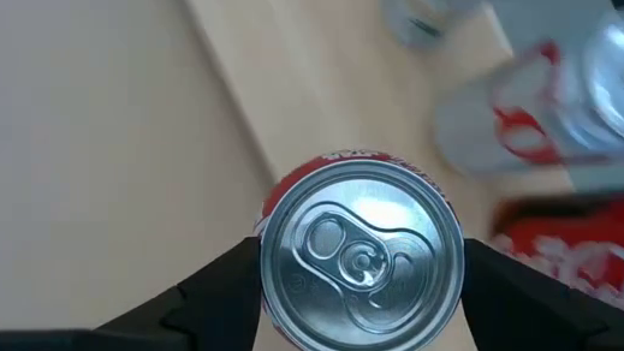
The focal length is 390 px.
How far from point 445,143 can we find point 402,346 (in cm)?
18.0

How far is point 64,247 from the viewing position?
24.0 centimetres

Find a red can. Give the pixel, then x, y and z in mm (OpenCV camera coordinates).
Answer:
[362,266], at (13, 24, 100)

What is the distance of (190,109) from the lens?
26.4 centimetres

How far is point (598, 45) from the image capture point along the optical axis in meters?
0.156

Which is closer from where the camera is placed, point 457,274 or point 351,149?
point 457,274

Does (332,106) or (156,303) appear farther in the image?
(332,106)

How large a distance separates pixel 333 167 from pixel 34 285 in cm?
22.9

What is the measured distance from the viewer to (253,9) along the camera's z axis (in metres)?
0.254

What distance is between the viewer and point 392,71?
26.5cm

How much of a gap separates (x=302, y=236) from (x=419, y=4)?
0.184 meters

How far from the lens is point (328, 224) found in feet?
0.326

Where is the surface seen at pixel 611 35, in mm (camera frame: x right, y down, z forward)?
(123, -58, 157)

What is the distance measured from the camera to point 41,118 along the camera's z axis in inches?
9.82

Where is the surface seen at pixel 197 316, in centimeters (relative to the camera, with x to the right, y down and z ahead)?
(-1.9, 2.3, 6.3)

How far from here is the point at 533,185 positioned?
28.1cm

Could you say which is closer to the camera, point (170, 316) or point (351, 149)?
point (170, 316)

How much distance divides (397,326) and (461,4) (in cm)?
19.3
